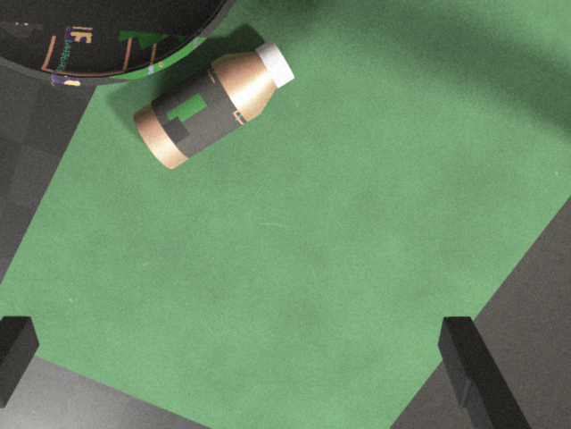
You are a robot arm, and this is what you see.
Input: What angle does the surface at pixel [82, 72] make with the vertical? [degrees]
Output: 26
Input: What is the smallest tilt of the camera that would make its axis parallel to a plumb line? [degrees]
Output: 20
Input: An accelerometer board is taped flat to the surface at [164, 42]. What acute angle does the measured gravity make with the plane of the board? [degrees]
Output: 38
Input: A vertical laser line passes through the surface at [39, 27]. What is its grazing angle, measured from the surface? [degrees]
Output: 46
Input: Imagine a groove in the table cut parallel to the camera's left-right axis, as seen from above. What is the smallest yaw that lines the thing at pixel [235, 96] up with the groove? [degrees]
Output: 31
